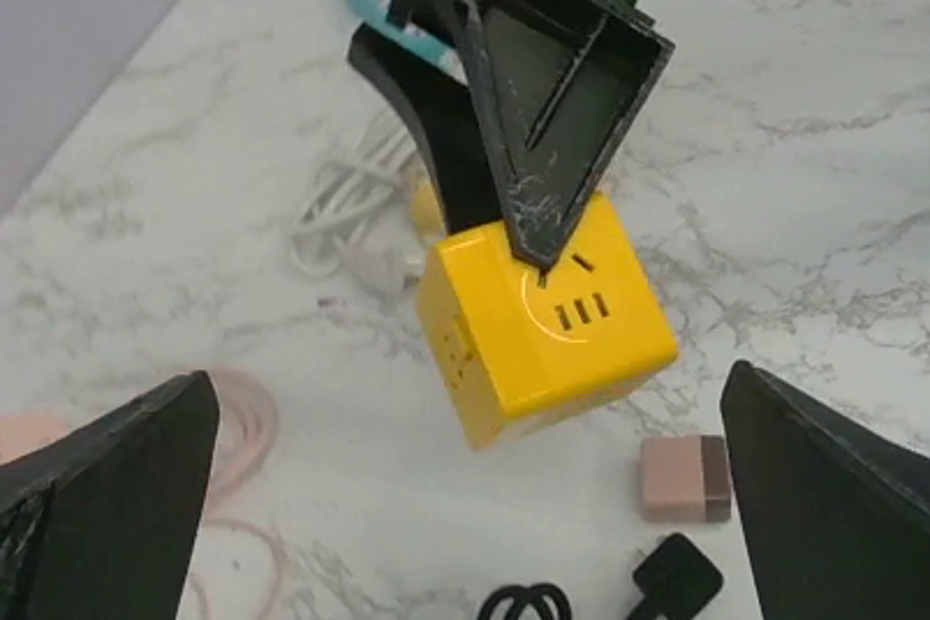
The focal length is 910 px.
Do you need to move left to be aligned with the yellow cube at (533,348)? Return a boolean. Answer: False
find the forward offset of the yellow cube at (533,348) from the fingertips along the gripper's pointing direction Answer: The yellow cube at (533,348) is 3.1 inches ahead.
